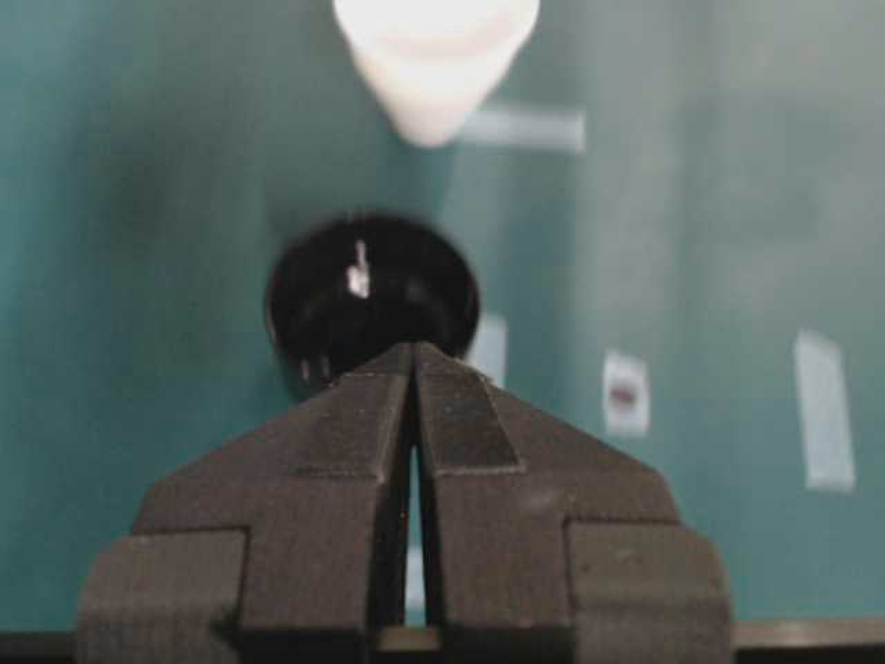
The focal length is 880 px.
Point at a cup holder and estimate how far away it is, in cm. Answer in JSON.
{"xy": [372, 293], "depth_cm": 35.3}
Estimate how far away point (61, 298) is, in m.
0.359
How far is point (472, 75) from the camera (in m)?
0.310
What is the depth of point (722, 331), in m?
0.365
